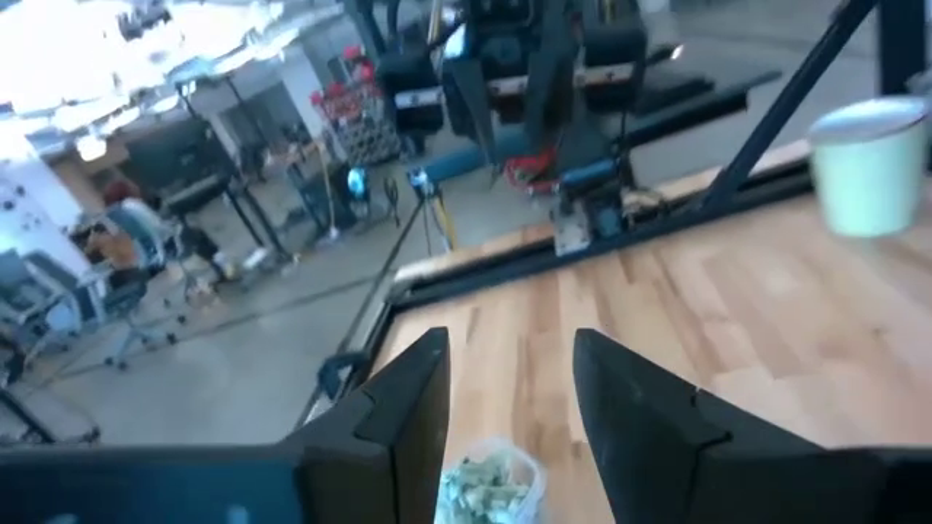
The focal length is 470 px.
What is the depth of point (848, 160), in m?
0.46
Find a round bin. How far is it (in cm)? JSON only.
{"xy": [868, 143], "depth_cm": 44.0}
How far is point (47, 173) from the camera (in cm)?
364.5
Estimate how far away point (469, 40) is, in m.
0.32
